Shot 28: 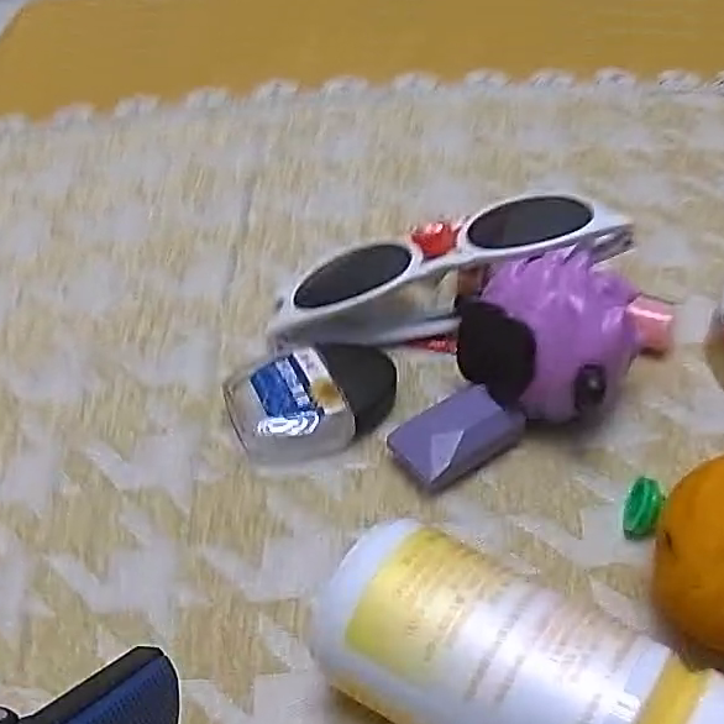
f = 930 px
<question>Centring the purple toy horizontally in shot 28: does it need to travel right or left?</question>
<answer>left</answer>
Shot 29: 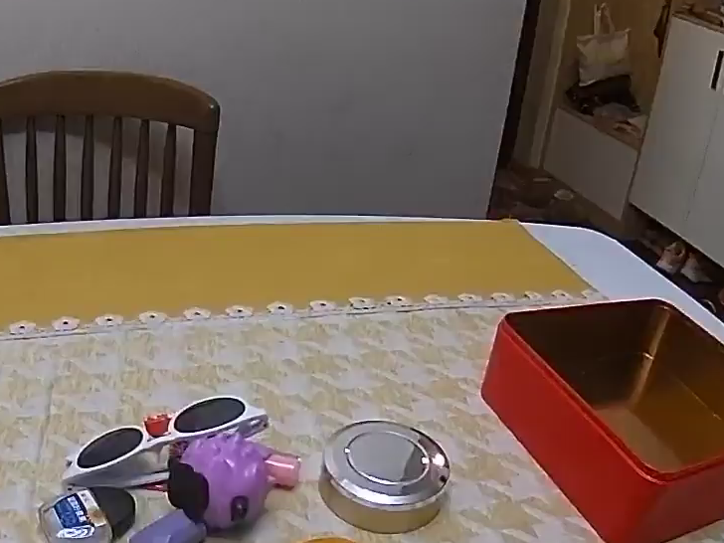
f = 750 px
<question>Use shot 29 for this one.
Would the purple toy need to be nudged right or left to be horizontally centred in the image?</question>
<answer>right</answer>
